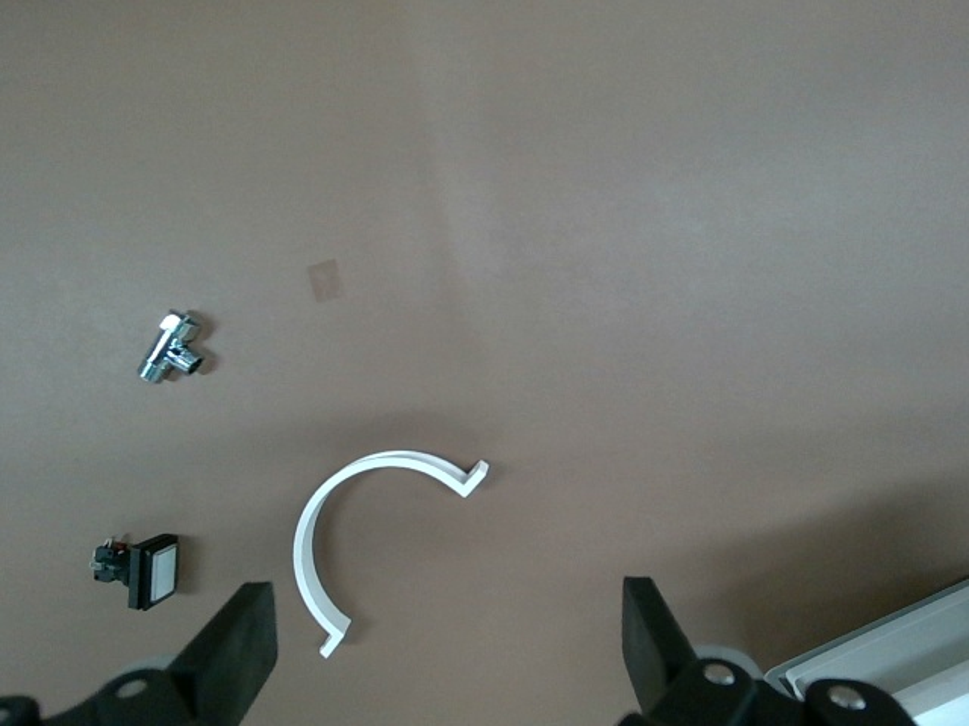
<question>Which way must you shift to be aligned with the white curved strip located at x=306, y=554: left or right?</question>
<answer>left</answer>
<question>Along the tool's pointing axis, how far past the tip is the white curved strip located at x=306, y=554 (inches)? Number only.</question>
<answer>11.5</answer>
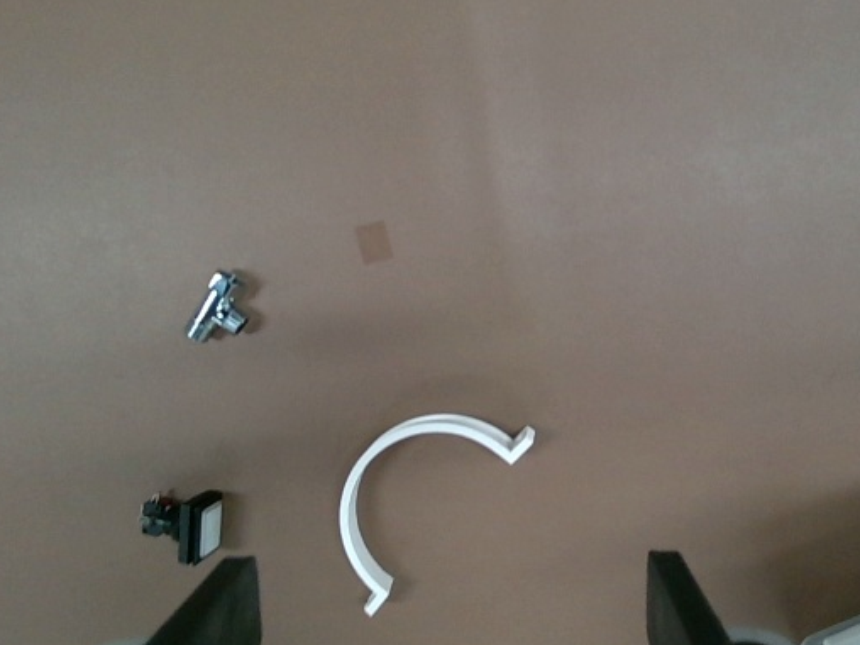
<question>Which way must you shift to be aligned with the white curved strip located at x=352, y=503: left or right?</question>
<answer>left</answer>
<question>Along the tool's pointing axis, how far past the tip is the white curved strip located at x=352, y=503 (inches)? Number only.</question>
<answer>14.0</answer>
